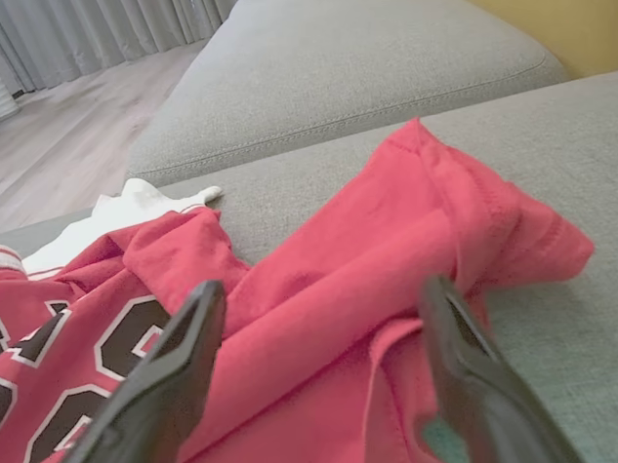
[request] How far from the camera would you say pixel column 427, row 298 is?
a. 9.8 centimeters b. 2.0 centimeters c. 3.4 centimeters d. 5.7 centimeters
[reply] a
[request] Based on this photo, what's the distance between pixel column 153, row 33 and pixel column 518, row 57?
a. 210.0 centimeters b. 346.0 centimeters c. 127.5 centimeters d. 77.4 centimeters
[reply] b
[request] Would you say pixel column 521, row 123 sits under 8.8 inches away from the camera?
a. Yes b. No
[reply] b
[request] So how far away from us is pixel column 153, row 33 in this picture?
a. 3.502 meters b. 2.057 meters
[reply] a
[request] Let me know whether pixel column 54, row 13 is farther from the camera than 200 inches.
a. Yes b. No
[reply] b
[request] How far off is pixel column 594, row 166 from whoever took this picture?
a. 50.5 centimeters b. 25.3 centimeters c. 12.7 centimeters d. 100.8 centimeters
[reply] b
